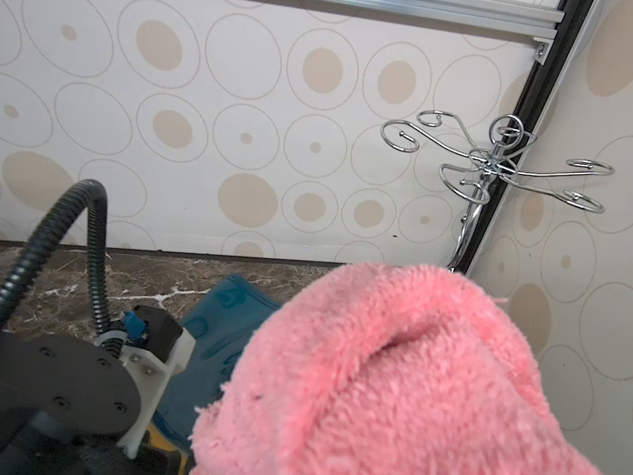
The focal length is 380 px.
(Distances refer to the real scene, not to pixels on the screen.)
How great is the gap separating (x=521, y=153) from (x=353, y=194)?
0.948 ft

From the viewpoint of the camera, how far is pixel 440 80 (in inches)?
23.13

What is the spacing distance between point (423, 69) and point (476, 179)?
21.4 centimetres

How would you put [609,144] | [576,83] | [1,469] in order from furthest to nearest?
1. [576,83]
2. [609,144]
3. [1,469]

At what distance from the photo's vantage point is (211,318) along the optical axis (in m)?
0.595

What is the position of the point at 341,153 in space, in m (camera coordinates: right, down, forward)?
(0.046, -0.129, 0.659)

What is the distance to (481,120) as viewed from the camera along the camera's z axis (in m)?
0.620

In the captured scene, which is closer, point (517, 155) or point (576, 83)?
point (576, 83)

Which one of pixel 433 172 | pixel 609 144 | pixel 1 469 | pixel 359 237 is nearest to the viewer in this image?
pixel 1 469

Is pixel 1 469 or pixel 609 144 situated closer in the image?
pixel 1 469

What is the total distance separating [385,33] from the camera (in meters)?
0.551

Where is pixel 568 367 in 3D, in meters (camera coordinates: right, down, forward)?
(0.336, 0.161, 0.467)

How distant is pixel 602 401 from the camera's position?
410 millimetres

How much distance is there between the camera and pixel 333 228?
0.748 meters

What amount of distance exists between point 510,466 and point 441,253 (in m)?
0.760

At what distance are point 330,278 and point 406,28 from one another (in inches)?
21.62

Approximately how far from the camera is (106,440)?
166 mm

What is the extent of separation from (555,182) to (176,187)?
1.988 ft

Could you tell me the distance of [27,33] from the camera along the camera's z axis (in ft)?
1.846

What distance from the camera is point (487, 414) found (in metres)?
0.063

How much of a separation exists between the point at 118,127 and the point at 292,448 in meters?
0.671

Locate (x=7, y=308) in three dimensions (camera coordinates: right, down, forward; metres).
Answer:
(-0.126, 0.028, 0.167)

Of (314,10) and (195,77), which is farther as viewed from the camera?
(195,77)
